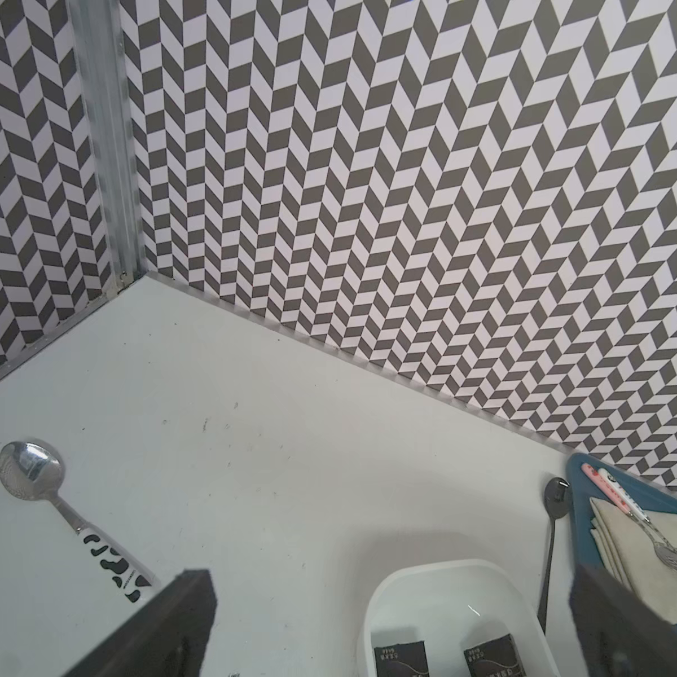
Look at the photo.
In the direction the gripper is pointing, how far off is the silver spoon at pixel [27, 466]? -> Around 195 mm forward.
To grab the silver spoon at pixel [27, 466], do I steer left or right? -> Confirmed: left.
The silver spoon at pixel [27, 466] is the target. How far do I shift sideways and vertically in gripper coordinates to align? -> Go 303 mm left and 146 mm down.
